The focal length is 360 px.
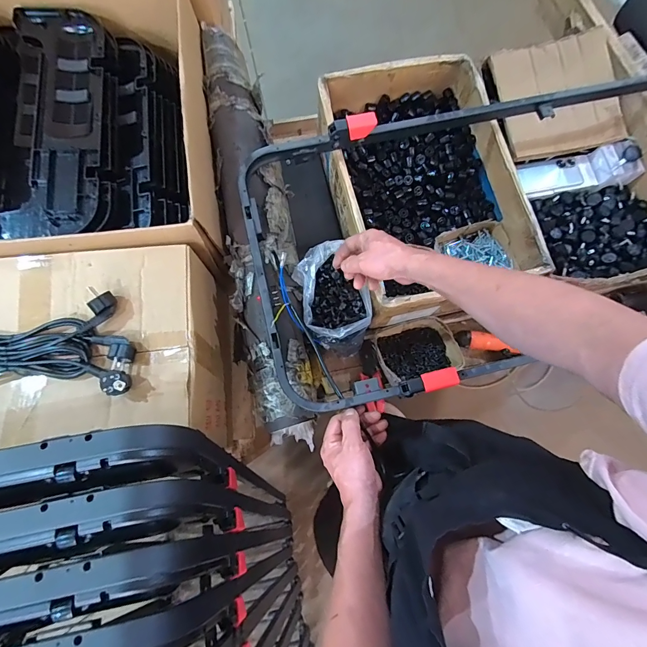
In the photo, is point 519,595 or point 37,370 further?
point 37,370

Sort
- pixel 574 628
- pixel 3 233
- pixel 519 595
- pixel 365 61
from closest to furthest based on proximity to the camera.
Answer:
pixel 574 628 → pixel 519 595 → pixel 3 233 → pixel 365 61

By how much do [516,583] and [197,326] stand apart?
1.638ft

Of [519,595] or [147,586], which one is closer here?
[519,595]

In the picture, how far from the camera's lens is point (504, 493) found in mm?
322

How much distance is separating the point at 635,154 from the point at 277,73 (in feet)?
5.480

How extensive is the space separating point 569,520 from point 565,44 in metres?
1.085

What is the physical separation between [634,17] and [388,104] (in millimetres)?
734

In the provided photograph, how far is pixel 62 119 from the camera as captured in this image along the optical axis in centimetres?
67.9

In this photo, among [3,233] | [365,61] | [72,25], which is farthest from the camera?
[365,61]

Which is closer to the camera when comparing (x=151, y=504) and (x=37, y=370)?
(x=151, y=504)

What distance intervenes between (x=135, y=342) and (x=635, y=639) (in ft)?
1.974

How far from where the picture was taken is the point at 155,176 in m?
0.697

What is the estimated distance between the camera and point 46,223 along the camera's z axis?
624mm

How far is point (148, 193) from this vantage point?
0.679m

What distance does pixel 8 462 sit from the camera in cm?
41.7

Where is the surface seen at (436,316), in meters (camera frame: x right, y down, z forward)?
(0.245, -0.016, 0.788)

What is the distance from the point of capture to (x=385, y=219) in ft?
2.744

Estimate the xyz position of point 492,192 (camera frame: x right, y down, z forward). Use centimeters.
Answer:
(37.9, -29.6, 81.6)

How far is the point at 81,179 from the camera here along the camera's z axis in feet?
2.133

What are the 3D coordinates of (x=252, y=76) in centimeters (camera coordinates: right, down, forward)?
(-37.1, -129.6, 190.4)

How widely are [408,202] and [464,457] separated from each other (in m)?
0.600

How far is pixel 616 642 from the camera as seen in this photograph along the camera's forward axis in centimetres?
20.1
